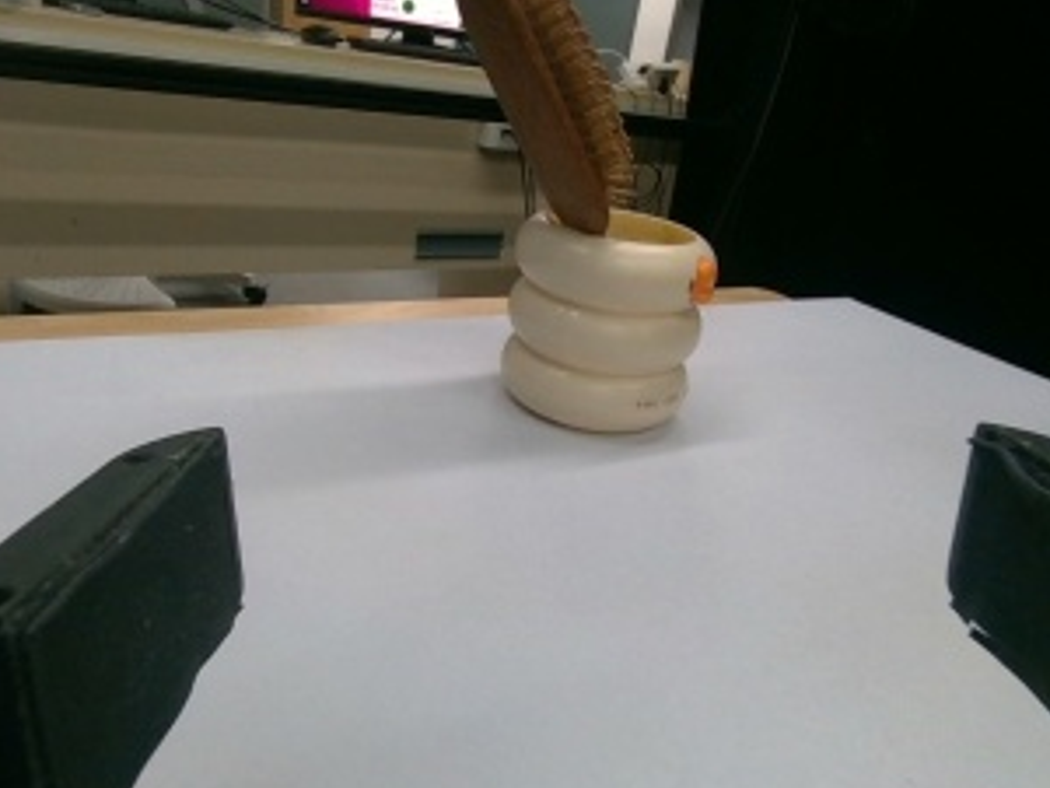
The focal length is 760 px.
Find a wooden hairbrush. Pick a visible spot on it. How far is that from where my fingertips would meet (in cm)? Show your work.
Where the fingertips would meet: pixel (577, 460), depth ~ 11.4 cm
Wooden hairbrush: pixel (533, 47), depth ~ 30.4 cm
Forward = object depth - fingertip depth = 30.4 - 11.4 = 19.0 cm
Right of the fingertips ~ -0.1 cm
Down from the fingertips ~ -15.3 cm
Straight-line distance = sqrt(forward**2 + right**2 + down**2) = sqrt(19.0**2 + (-0.1)**2 + (-15.3)**2) = 24.4 cm
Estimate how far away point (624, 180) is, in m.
0.347
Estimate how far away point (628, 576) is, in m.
0.291
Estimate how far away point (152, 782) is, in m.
0.186
